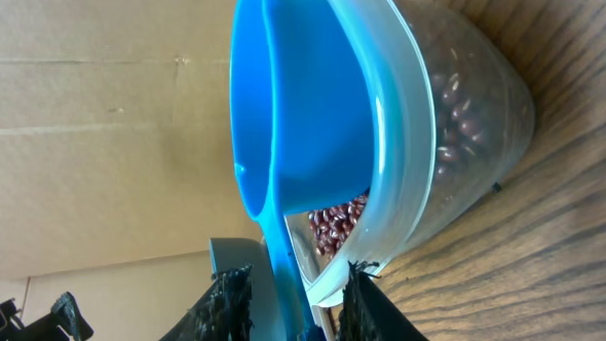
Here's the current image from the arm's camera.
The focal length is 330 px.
**Question:** Which is closer to the camera if you compare the point at <513, 96> and the point at <270, 315>?
**Answer:** The point at <513, 96>

**Question:** Can you estimate how far the point at <270, 315> is from the point at <67, 14>? Give it in millimeters.
**Answer:** Approximately 425 millimeters

**Question:** Which is closer: the point at <67, 14>, the point at <0, 238>?
**Answer:** The point at <67, 14>

**Question:** depth from camera for the point at <496, 47>
Give it in millimeters.
**Answer:** Approximately 129 millimeters

**Question:** For this image, determine the depth of the point at <457, 44>. Give it in millimeters.
**Answer:** Approximately 111 millimeters

**Question:** What is the distance between the camera and the point at <79, 287>? Give it in millimeters.
**Answer:** Approximately 1057 millimeters

